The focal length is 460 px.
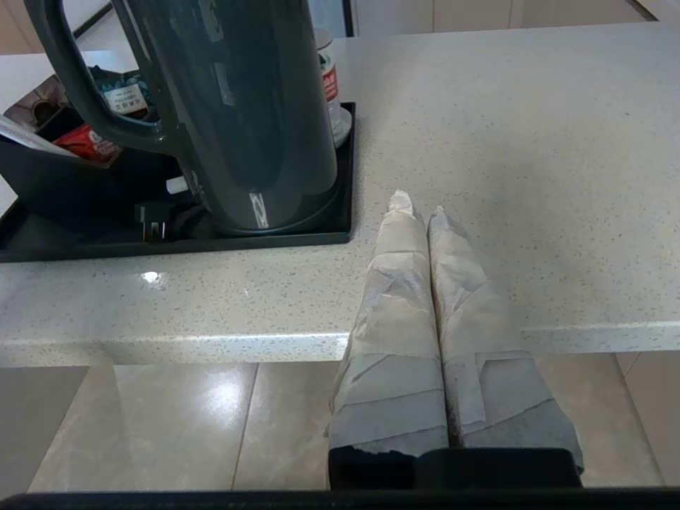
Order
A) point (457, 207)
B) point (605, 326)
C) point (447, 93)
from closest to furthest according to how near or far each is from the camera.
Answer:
point (605, 326), point (457, 207), point (447, 93)

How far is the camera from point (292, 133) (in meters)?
0.345

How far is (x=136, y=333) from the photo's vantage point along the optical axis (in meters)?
0.361

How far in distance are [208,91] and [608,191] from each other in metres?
0.350

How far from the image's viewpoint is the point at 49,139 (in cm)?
44.2

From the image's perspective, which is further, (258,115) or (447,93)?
(447,93)

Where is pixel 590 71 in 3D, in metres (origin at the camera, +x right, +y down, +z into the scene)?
(0.317, -0.232, 0.545)

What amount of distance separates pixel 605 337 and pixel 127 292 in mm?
375

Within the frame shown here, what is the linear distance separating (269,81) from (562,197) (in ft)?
0.904

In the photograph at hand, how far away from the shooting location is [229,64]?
0.296m

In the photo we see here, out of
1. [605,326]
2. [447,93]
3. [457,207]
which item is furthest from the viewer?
[447,93]

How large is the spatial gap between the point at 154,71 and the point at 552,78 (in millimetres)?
464

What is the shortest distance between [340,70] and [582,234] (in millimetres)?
399

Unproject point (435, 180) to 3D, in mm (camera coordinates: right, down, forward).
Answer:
(94, -73, 438)

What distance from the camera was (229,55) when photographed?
0.292 metres

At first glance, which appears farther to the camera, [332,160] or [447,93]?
[447,93]

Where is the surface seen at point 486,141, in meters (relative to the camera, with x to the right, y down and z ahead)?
(0.157, -0.121, 0.472)

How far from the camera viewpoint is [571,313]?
12.59 inches

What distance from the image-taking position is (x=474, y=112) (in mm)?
510

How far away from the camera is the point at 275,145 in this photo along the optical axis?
0.343m

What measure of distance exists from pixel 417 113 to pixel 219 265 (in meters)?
0.286

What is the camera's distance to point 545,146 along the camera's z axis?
0.455 m
